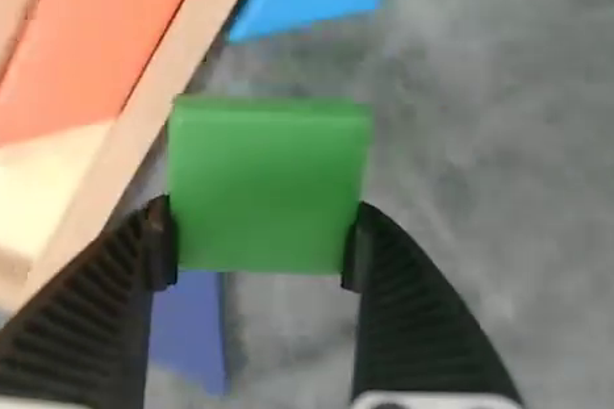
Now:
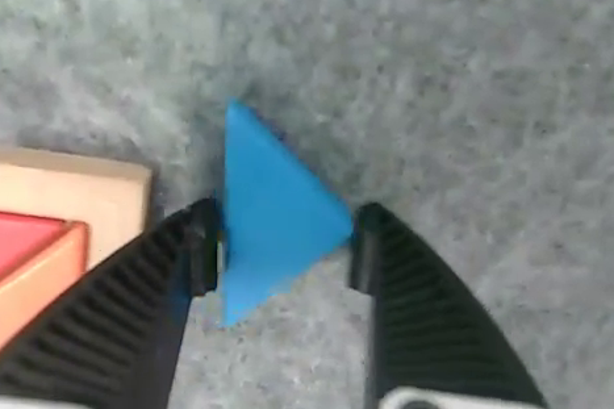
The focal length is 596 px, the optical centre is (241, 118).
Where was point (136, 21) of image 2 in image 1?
out of view
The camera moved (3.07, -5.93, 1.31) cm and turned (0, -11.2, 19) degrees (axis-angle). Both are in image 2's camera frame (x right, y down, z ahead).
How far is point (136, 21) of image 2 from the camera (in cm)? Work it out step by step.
Same point in image 1: out of view, so can't triangulate
Estimated depth ≈ 10.7 cm
